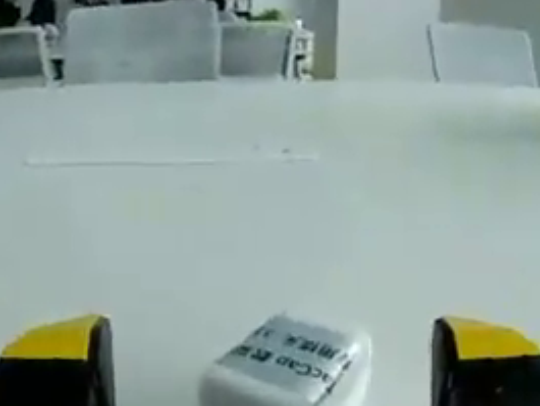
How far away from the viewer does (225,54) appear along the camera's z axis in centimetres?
218.0

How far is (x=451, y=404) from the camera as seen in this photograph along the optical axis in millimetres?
80

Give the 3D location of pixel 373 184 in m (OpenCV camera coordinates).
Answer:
(0.086, -0.014, 0.352)

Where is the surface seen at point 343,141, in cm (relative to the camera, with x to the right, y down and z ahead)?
(8.1, -6.7, 46.7)

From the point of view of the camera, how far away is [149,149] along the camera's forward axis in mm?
435

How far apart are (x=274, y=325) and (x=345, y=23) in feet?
8.538

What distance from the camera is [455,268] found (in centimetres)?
22.8

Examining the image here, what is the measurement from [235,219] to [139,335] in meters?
0.127

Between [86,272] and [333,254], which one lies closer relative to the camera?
[86,272]

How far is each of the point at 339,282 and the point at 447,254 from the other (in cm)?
7.4

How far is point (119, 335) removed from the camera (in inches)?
6.93

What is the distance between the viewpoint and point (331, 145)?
0.454 m

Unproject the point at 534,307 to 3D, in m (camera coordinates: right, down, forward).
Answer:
(0.134, 0.058, 0.187)

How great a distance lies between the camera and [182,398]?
14.6 centimetres

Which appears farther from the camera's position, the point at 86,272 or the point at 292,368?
the point at 86,272

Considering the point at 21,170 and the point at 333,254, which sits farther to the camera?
the point at 21,170

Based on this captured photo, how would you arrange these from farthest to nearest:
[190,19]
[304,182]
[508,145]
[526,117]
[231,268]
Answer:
[190,19], [526,117], [508,145], [304,182], [231,268]

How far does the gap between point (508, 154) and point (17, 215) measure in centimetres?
48.1

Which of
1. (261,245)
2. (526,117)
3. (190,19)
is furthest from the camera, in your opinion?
(190,19)

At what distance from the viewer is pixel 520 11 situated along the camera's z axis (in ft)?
7.615

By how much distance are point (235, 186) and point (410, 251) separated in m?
0.154

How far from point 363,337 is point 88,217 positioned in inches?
8.71

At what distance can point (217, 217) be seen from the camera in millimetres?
293
